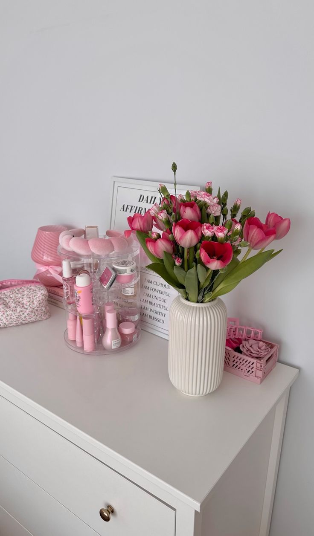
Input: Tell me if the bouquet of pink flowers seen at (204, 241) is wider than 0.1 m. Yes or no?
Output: yes
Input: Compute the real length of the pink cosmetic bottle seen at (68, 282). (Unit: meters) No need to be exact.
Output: 0.1
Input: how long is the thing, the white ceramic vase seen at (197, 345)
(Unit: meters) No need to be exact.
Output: 0.2
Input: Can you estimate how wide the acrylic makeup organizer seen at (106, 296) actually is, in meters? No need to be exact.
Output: 0.2
